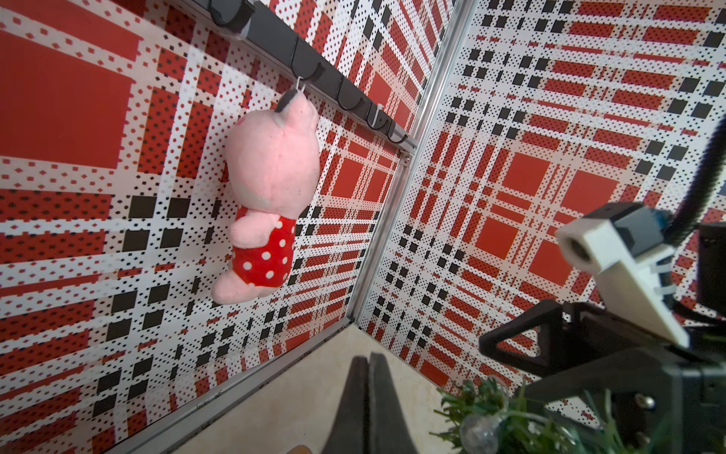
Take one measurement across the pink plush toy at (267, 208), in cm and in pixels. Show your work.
Actual size ~ 17.5 cm
Opposite edges: (258, 296), (278, 104)
Size in pixels = sqrt((278 - 258)**2 + (296 - 104)**2) = 193 px
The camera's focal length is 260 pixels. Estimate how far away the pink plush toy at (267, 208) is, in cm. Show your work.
Depth = focal length * actual size / size in pixels = 260 * 17.5 / 193 = 23.6 cm
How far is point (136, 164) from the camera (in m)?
0.223
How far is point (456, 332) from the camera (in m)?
0.624
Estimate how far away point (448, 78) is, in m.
0.611
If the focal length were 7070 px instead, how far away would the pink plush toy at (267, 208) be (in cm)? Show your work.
Depth = focal length * actual size / size in pixels = 7070 * 17.5 / 193 = 641.1 cm
